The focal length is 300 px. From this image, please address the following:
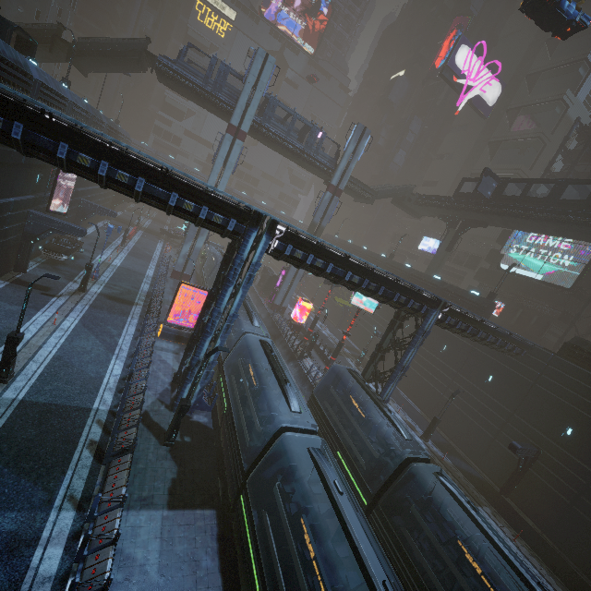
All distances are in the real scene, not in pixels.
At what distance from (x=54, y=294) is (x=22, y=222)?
5.52m

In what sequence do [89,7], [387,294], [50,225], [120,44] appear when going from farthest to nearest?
1. [89,7]
2. [120,44]
3. [50,225]
4. [387,294]

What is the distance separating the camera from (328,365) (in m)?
30.2

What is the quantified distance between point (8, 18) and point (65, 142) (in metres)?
51.6

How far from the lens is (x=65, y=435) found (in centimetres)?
1269

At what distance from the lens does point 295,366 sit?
30312 millimetres

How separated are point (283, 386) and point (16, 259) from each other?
23087 millimetres

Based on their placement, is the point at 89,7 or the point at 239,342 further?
the point at 89,7

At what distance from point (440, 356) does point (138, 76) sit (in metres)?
95.0

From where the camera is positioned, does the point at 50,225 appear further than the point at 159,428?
Yes

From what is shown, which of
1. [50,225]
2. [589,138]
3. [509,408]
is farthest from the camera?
[589,138]

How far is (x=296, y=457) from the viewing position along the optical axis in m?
12.2

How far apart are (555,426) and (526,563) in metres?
10.2

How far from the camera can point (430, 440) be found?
1078 inches

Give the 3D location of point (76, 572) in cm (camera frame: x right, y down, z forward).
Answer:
(-665, 839, 896)

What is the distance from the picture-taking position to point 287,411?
593 inches

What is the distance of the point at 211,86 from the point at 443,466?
4306 cm

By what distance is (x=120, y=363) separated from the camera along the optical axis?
18.4 metres

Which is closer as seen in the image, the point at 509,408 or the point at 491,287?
the point at 509,408

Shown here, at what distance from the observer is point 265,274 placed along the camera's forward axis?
52.8 metres

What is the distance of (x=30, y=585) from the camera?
833cm

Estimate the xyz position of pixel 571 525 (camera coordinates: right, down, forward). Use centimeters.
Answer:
(1944, 1625, 2084)

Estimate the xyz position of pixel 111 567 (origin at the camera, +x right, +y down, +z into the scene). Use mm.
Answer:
(-5402, 7974, 8664)
